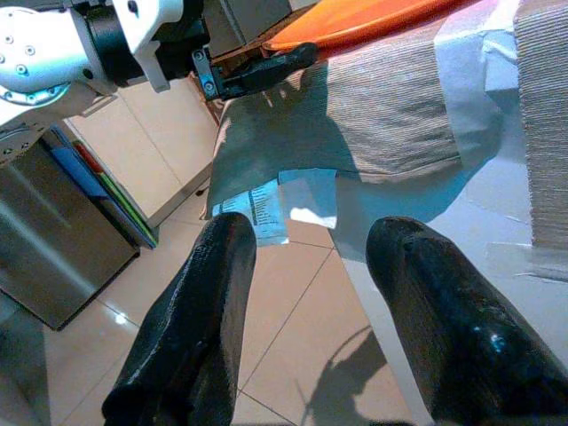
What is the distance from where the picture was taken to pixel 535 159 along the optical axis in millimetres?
217

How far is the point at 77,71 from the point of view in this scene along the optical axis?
0.217 meters

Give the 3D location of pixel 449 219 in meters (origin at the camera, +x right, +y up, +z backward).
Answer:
(0.141, -0.009, -0.305)

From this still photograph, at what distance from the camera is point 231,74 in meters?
0.257

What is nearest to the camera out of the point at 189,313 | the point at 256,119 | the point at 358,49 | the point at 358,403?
the point at 189,313

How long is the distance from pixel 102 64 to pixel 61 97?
0.034m

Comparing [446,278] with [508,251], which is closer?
[446,278]

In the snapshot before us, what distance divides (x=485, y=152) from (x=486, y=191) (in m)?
0.037

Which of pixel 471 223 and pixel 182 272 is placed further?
pixel 471 223

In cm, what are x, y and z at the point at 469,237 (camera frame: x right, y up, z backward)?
(15.8, -2.4, -30.5)

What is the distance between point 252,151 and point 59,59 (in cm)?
17.5

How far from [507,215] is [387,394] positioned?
655 millimetres

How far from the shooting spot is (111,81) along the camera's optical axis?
0.231 m

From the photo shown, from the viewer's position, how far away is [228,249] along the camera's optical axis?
0.251 feet

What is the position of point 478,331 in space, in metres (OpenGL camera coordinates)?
(0.032, -0.020, -0.058)

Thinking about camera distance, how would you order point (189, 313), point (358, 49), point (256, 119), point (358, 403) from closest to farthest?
point (189, 313)
point (358, 49)
point (256, 119)
point (358, 403)

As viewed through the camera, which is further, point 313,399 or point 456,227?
point 313,399

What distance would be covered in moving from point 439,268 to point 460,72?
0.575 feet

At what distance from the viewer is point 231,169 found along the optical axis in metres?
0.364

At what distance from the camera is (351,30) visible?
241 millimetres

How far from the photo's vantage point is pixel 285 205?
0.363 metres

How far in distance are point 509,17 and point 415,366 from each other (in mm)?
187

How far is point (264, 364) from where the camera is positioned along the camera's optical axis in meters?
0.949
